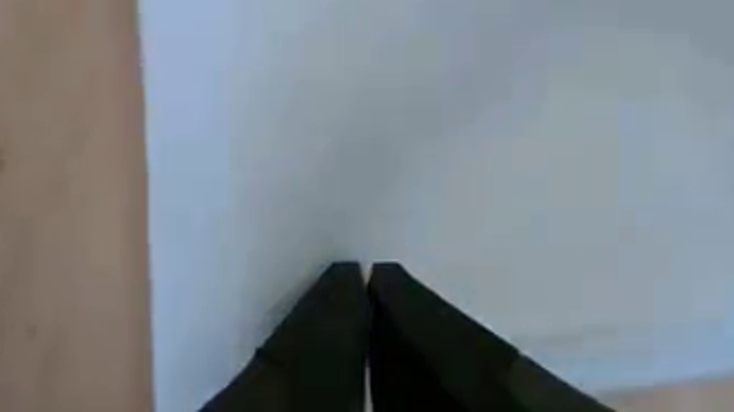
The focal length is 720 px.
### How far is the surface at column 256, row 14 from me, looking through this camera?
Roughly 11.6cm.

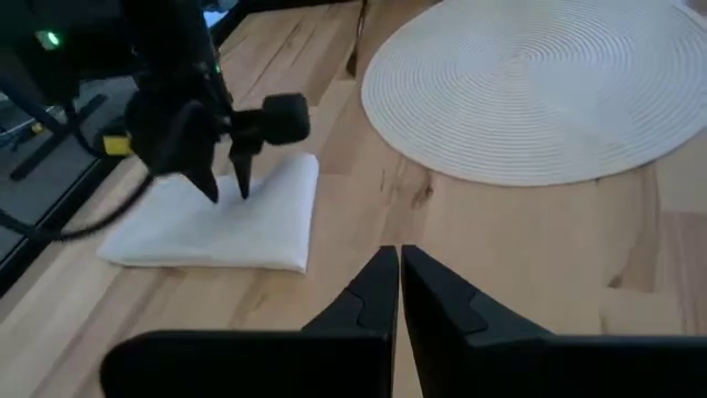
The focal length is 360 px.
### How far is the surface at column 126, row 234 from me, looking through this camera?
Roughly 41.8cm.

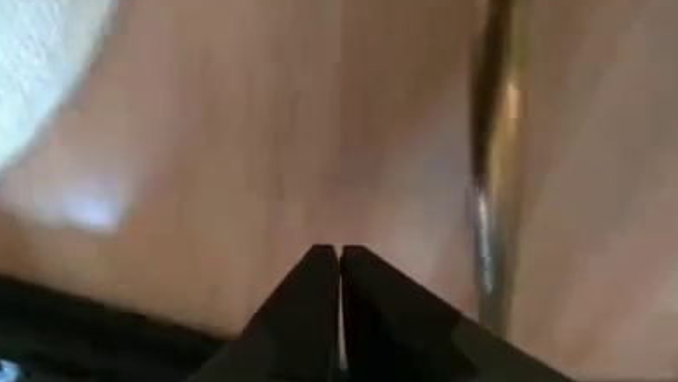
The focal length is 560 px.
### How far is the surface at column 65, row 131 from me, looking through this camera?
Roughly 11.5cm.

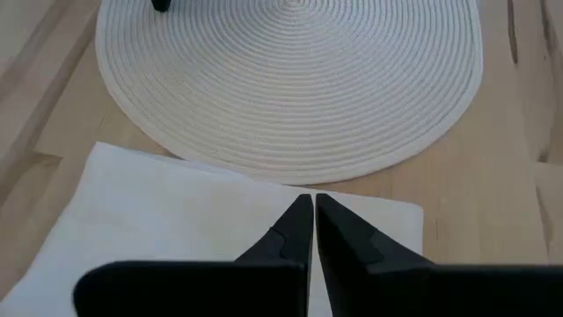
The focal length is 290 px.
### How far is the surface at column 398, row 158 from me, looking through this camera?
Roughly 22.4cm.

